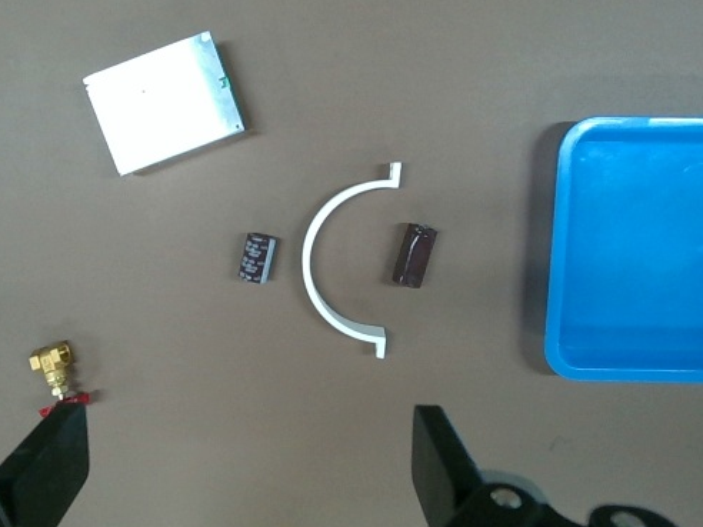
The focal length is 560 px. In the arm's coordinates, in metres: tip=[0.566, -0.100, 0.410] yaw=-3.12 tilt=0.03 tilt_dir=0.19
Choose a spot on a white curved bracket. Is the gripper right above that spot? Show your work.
White curved bracket: at (367, 333)
Spot straight below the gripper: (286, 248)
Offset right in the image ≈ 0.082 m
Offset up in the image ≈ -0.088 m
Image right, in the arm's axes = (cos(yaw), sin(yaw)) = (cos(-3.12), sin(-3.12)) = (-1.000, -0.022)
Image up, in the arm's axes = (-sin(yaw), cos(yaw)) = (0.022, -1.000)
Move = offset right * image right + offset up * image up = 0.082 * (-1.000, -0.022) + (-0.088) * (0.022, -1.000) = (-0.084, 0.086) m
Goal = tip + move = (0.566, -0.100) + (-0.084, 0.086) = (0.482, -0.014) m
Distance to move = sqrt((-0.084)^2 + 0.086^2) = 0.120 m
Lined up (within 0.02 m)? 0.120 >= 0.02, so no
